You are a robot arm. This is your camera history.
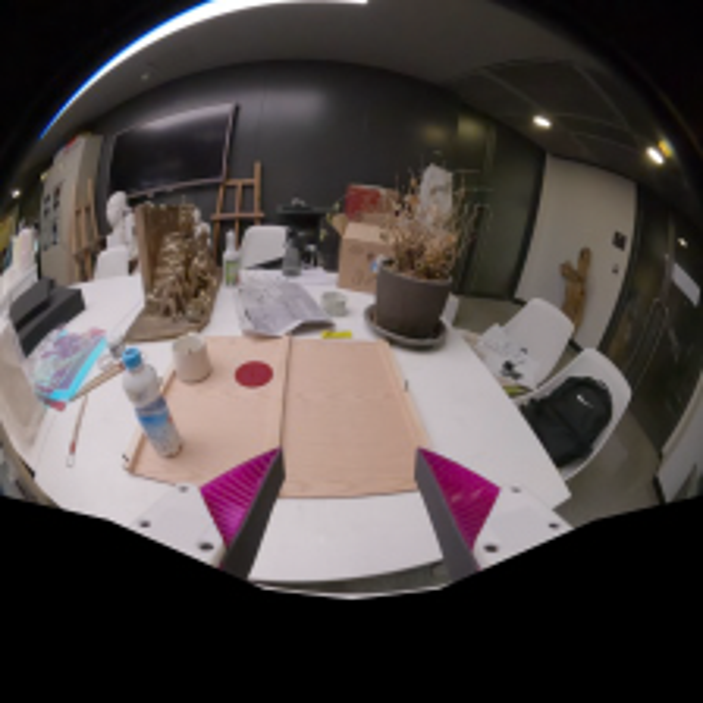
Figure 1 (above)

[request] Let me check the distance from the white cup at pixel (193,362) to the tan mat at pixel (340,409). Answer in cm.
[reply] roughly 33.6 cm
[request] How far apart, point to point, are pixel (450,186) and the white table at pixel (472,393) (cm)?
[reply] roughly 217.6 cm
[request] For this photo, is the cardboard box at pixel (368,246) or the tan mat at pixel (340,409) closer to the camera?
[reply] the tan mat
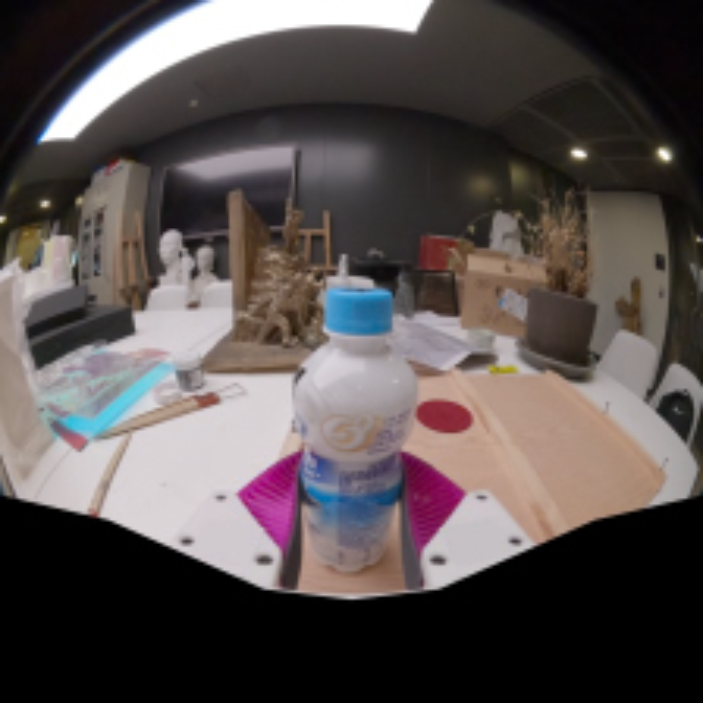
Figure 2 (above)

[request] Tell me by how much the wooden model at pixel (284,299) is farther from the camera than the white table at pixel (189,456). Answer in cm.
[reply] roughly 28.2 cm
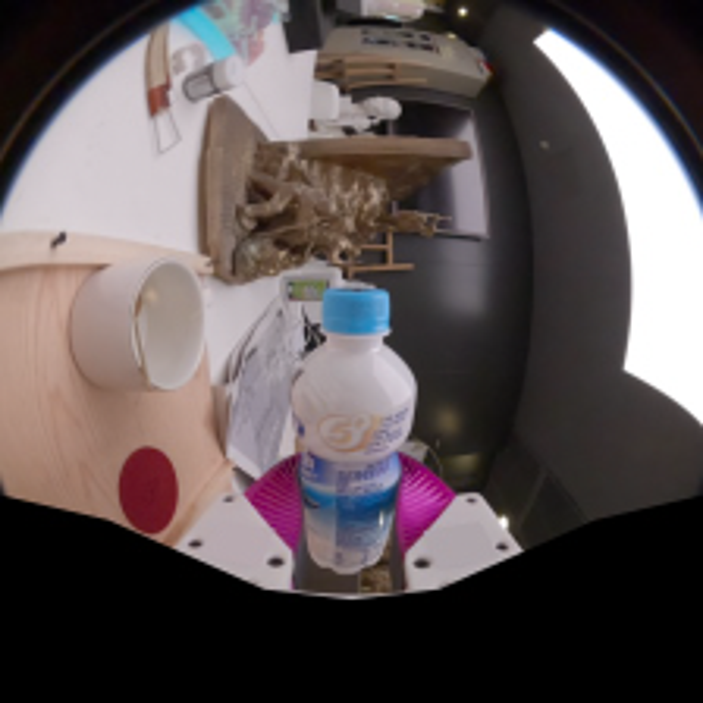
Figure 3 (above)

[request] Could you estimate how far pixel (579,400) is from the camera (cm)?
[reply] roughly 165.0 cm
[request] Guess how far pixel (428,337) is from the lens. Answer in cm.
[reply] roughly 242.7 cm
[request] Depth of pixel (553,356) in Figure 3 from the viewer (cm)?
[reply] roughly 204.7 cm
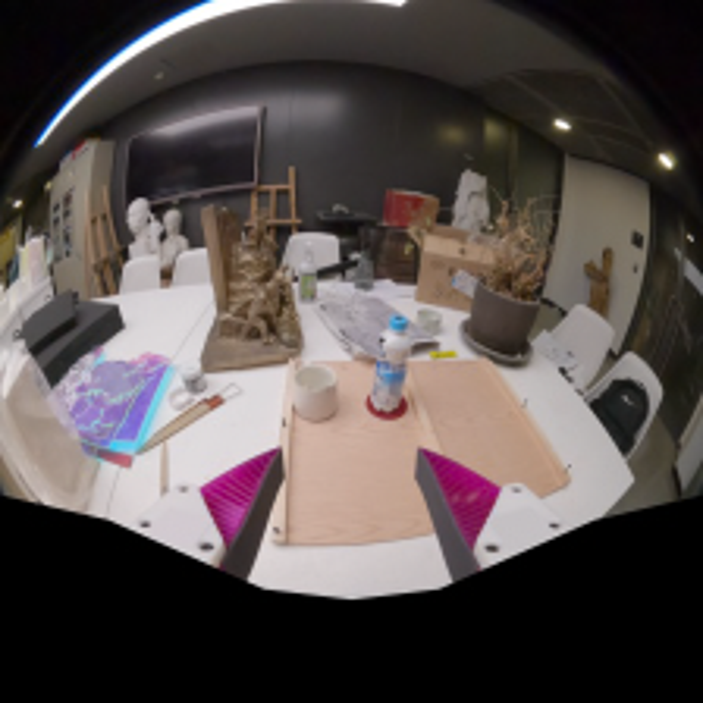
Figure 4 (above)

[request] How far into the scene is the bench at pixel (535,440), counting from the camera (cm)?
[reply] roughly 49.5 cm
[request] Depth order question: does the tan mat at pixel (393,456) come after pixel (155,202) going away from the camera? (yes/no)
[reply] no
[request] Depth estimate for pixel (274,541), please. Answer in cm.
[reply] roughly 30.6 cm
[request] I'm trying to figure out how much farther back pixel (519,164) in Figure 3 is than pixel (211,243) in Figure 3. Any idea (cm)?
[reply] roughly 169.1 cm
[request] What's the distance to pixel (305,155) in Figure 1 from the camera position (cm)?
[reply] roughly 205.4 cm
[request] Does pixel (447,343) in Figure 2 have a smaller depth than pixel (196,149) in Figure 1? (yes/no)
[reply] yes
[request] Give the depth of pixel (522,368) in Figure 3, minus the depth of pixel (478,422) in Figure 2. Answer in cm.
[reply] 215.5 cm
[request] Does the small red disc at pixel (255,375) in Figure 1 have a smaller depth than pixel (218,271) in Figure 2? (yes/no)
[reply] yes
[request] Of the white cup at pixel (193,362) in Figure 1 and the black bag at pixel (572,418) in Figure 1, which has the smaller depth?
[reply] the white cup
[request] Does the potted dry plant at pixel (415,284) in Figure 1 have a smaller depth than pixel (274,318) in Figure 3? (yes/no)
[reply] no
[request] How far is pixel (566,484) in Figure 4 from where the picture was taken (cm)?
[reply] roughly 37.9 cm
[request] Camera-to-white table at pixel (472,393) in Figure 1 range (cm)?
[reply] roughly 65.3 cm
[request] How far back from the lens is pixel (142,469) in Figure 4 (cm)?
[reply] roughly 36.4 cm
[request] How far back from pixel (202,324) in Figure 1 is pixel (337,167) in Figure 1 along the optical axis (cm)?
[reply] roughly 146.6 cm
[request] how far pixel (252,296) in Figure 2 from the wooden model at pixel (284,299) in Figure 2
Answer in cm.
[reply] roughly 12.8 cm
